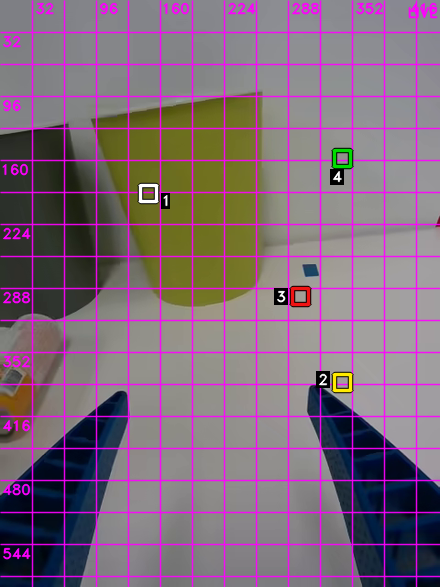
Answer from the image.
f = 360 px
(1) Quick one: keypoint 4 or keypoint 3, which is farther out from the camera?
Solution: Keypoint 4.
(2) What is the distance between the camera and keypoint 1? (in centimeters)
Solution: 38.0 centimetres.
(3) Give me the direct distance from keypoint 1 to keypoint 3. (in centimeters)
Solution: 21.5 centimetres.
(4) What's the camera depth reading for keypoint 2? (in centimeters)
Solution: 31.2 centimetres.
